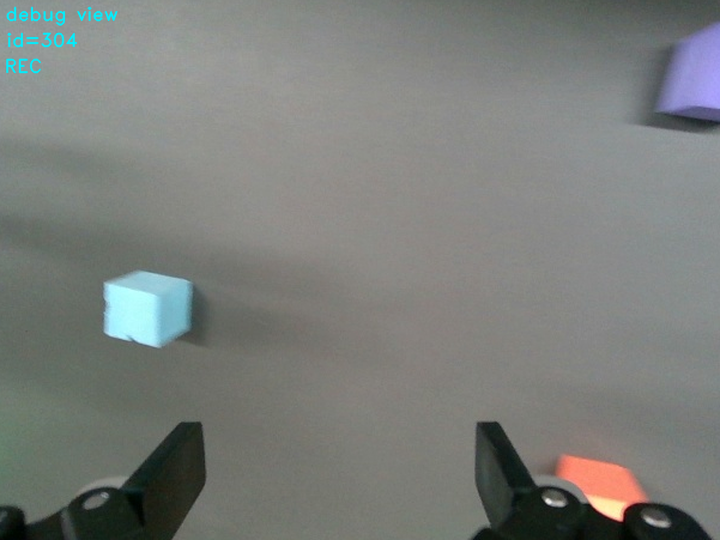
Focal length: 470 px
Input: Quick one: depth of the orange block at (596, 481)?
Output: About 45.8 cm
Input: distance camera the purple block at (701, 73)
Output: About 35.9 cm
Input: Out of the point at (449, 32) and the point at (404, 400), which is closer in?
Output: The point at (449, 32)
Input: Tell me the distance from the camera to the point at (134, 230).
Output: About 51.9 cm
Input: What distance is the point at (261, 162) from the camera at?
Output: About 47.8 cm
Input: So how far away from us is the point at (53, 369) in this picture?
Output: About 58.1 cm
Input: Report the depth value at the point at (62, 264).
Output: About 54.5 cm
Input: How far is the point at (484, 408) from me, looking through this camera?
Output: About 49.7 cm
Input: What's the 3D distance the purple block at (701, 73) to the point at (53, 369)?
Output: About 74.5 cm
